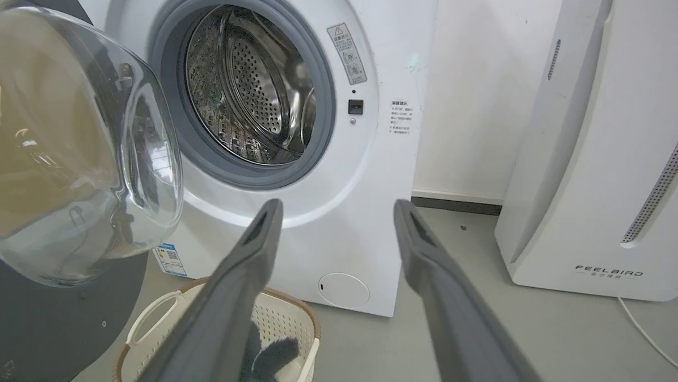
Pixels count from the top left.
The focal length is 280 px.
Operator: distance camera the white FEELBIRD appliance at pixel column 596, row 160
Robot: 19.9 inches or so.
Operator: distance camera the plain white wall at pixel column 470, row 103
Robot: 32.6 inches or so.
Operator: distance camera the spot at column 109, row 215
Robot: 9.7 inches or so.
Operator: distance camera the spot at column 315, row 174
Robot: 19.5 inches or so.
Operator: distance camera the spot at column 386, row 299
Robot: 23.2 inches or so.
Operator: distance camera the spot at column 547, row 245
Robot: 24.6 inches or so.
